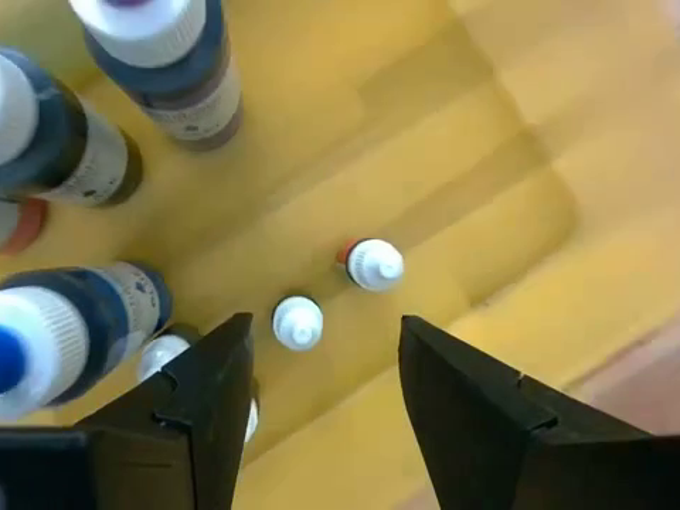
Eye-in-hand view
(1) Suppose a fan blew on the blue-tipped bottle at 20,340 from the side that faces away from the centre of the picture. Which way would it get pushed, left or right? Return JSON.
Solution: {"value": "right"}
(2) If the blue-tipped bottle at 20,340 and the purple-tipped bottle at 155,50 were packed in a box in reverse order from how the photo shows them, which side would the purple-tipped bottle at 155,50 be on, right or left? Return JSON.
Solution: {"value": "left"}
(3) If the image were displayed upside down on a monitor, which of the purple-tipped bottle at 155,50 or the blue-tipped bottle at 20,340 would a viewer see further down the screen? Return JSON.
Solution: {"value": "the purple-tipped bottle"}
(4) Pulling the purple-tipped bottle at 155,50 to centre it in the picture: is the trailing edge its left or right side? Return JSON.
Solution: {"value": "left"}
